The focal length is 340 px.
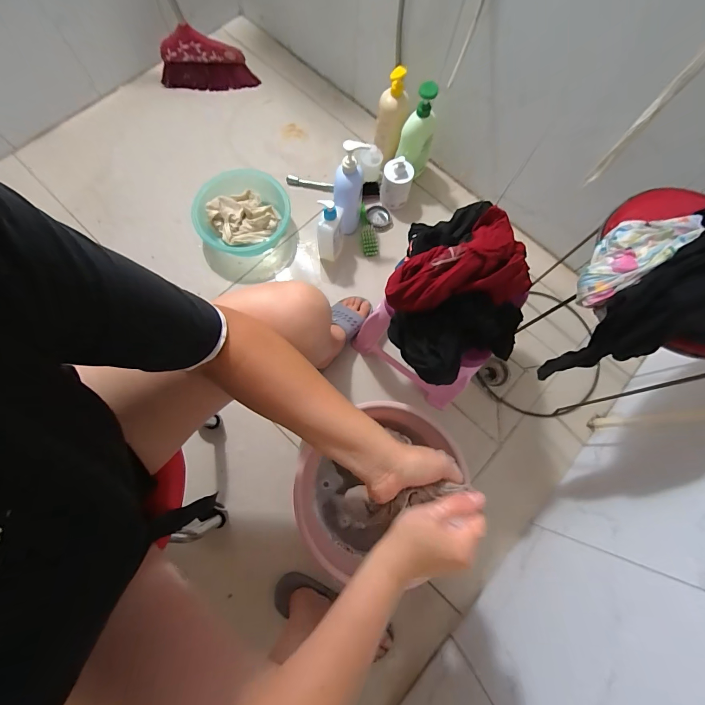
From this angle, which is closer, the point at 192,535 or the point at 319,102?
the point at 192,535

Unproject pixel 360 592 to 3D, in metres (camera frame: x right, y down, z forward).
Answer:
(0.008, 0.235, 0.336)

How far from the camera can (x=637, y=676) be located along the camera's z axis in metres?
0.415

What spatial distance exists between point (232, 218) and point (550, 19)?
852 mm

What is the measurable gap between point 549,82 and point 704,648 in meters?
1.020

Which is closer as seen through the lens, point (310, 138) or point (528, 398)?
point (528, 398)

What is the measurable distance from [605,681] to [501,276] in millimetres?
547

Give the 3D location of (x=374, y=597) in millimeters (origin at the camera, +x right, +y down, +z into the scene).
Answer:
(21, 238, 332)

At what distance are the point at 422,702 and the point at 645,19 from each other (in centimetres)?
134.7

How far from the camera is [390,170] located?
0.962 metres

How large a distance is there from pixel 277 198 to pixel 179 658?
3.306ft

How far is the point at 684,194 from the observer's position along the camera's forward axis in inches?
21.45

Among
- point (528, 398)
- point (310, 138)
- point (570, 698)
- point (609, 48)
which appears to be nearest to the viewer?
point (570, 698)

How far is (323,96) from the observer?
1179 millimetres

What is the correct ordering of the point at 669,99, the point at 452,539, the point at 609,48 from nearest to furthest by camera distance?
the point at 452,539 → the point at 669,99 → the point at 609,48

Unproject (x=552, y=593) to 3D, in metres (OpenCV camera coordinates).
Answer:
(0.367, 0.443, 0.629)

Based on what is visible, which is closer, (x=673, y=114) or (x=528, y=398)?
(x=673, y=114)

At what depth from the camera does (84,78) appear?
1.107 m

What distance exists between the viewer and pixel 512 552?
0.803 metres

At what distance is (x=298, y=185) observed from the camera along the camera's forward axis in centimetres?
108.0

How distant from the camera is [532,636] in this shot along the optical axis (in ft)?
1.948

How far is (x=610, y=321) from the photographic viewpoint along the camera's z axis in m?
0.477

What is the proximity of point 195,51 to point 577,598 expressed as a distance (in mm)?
1696
